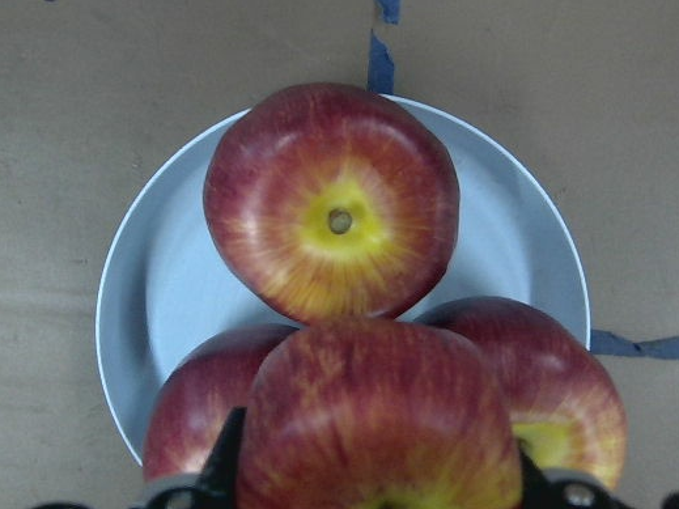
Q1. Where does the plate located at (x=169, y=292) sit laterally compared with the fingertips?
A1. 69 mm to the left.

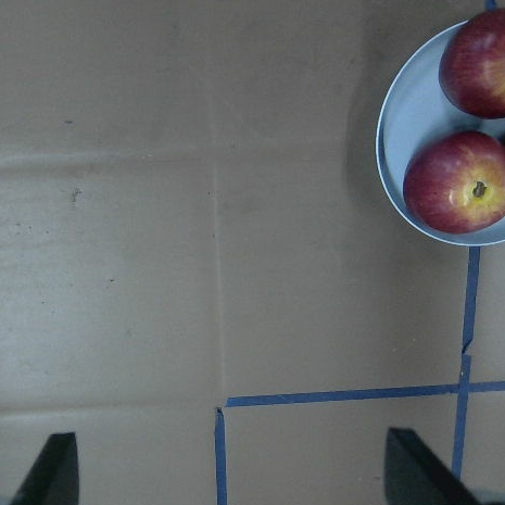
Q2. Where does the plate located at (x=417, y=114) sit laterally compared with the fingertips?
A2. 174 mm to the right.

